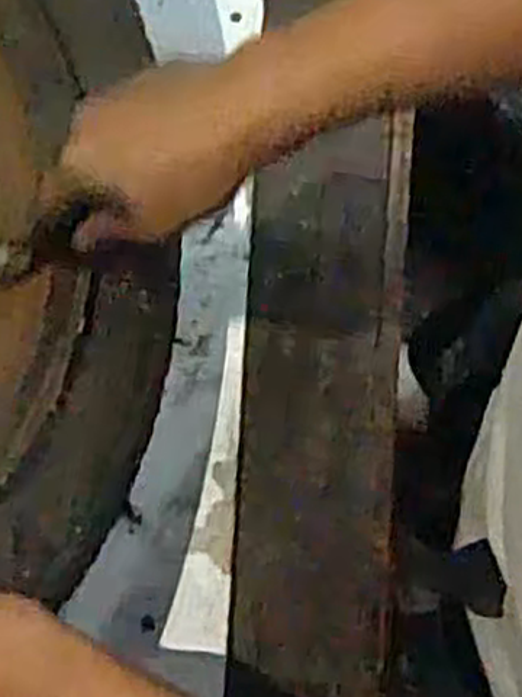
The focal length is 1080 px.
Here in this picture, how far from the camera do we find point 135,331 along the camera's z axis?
60.3 cm

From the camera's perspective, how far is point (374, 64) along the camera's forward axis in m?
0.426

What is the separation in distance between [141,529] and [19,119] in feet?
0.849

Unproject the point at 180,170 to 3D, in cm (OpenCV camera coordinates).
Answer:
(-3.4, -7.6, 45.7)

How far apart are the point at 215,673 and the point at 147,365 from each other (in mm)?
200

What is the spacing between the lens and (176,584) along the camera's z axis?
673 millimetres

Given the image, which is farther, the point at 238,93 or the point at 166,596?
the point at 166,596

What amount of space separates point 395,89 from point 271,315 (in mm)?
298

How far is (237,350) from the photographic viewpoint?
27.78 inches

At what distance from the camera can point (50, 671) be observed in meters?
0.438

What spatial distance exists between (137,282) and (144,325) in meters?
0.026

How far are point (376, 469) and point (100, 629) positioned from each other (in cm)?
19.6

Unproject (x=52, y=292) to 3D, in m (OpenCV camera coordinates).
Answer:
(-0.115, -0.031, 0.595)

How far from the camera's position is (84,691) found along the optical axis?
17.14 inches

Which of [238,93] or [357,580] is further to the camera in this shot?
[357,580]

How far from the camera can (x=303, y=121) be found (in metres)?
0.439

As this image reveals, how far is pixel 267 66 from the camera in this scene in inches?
17.50

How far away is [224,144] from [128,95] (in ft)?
0.201

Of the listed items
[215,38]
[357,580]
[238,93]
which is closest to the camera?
[238,93]

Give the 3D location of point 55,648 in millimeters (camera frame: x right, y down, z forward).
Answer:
(-83, 121, 446)

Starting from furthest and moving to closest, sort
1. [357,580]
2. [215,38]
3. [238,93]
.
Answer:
[215,38] → [357,580] → [238,93]

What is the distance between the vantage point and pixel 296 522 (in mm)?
681

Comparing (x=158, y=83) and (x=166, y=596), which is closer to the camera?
(x=158, y=83)
